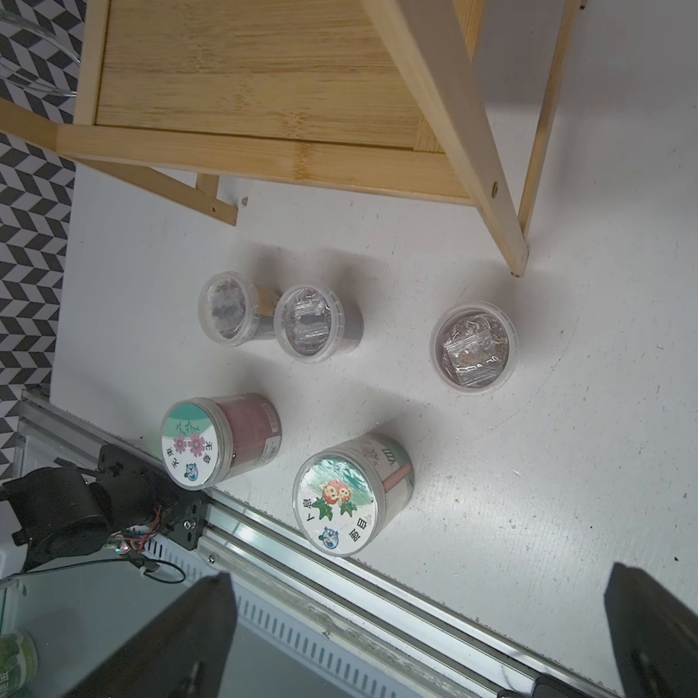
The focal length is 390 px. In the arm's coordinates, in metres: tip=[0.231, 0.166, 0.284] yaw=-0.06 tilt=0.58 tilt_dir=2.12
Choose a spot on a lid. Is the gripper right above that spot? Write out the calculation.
Lid: pixel (196, 434)
Going straight down, the gripper lands at: (507, 429)
Error right in the image ≈ -0.274 m
Error up in the image ≈ -0.009 m
Image right, in the arm's axes = (cos(yaw), sin(yaw)) = (cos(-0.06), sin(-0.06)) = (0.998, -0.060)
Image up, in the arm's axes = (-sin(yaw), cos(yaw)) = (0.060, 0.998)
Move = error right * image right + error up * image up = -0.274 * (0.998, -0.060) + (-0.009) * (0.060, 0.998) = (-0.274, 0.007) m
Goal = tip + move = (0.231, 0.166) + (-0.274, 0.007) = (-0.043, 0.173) m
Length of the move = sqrt((-0.274)^2 + 0.007^2) = 0.274 m
Lined up (within 0.02 m)? 0.274 >= 0.02, so no
